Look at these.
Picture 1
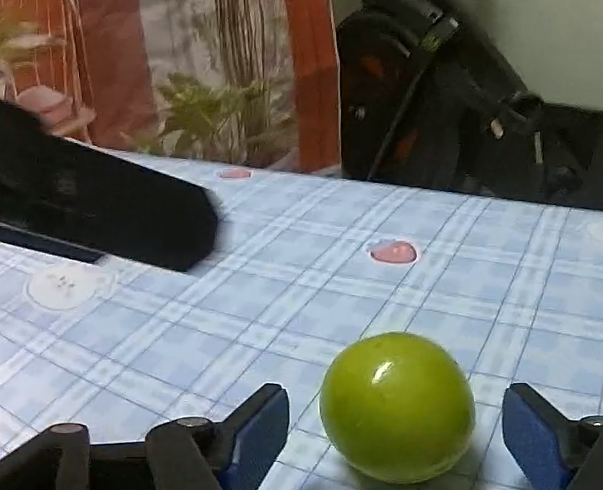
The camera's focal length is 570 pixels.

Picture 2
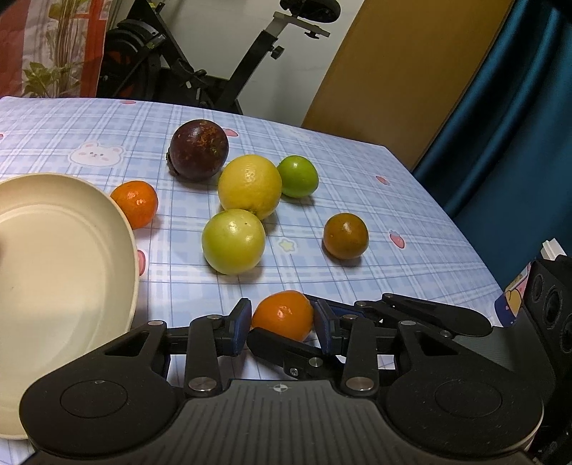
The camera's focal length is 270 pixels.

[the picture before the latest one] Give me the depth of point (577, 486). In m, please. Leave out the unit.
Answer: 0.07
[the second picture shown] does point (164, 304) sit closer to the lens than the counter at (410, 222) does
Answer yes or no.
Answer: yes
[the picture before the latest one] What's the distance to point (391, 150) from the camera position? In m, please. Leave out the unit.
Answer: 1.23
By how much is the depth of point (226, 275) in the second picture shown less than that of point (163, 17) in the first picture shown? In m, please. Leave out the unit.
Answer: 0.74
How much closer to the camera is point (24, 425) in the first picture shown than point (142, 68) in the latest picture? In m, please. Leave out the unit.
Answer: 0.59
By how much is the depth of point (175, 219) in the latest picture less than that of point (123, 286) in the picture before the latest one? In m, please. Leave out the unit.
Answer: 0.09
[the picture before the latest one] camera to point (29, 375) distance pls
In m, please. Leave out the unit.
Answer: 0.24
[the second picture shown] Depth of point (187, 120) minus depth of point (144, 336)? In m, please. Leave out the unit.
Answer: 0.26
